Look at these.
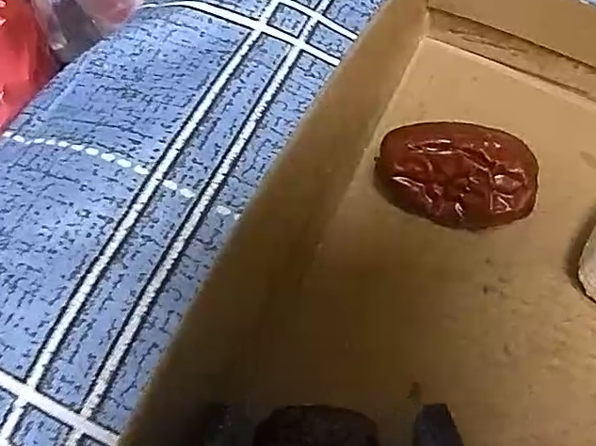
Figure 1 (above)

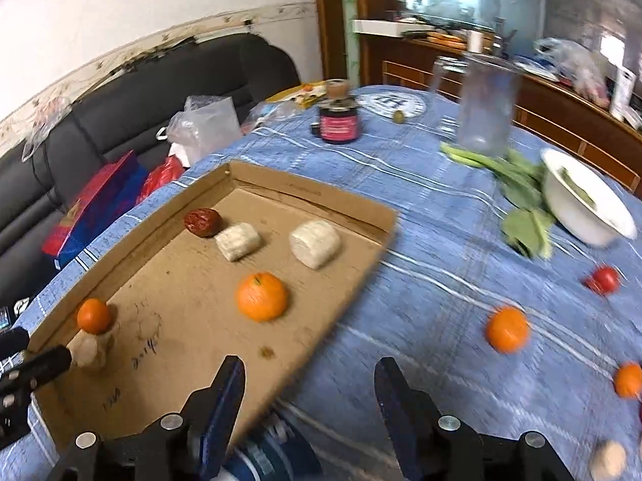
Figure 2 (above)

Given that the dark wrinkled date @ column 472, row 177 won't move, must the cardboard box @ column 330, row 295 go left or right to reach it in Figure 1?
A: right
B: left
A
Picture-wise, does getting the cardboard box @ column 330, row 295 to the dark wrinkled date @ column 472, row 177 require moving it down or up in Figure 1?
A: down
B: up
B
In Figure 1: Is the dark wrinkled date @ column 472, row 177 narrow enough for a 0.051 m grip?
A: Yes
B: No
A
